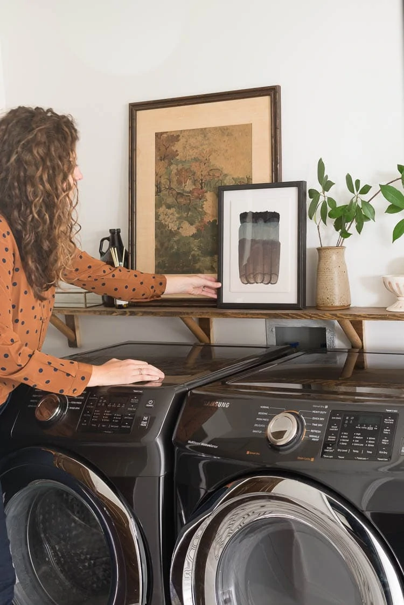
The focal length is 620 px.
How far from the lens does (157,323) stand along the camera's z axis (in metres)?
2.43

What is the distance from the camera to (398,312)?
6.09 feet

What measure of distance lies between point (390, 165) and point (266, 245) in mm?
474

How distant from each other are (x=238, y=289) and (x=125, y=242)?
0.55 metres

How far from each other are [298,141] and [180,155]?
44 cm

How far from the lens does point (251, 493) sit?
133cm

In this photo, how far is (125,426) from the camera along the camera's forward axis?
1.51 m

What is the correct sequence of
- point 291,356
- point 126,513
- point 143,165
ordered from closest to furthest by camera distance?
point 126,513
point 291,356
point 143,165

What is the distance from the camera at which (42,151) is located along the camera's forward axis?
61.6 inches

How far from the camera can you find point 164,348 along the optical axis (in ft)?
6.99

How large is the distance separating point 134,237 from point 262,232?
0.53 metres

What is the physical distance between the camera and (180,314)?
211cm

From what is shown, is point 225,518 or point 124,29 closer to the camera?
point 225,518

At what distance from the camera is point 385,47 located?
6.52ft

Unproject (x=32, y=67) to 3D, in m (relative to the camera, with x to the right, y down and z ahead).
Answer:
(-0.70, -0.98, 2.56)

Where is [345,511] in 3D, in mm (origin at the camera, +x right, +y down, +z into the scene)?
(281, 410, 1208)

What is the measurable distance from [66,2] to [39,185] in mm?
1288

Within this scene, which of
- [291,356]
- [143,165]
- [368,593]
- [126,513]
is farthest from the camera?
[143,165]

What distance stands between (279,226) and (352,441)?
0.98m

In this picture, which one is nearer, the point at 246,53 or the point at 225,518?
the point at 225,518

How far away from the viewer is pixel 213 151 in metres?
2.22

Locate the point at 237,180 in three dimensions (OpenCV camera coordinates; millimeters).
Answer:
(125, -431, 2178)
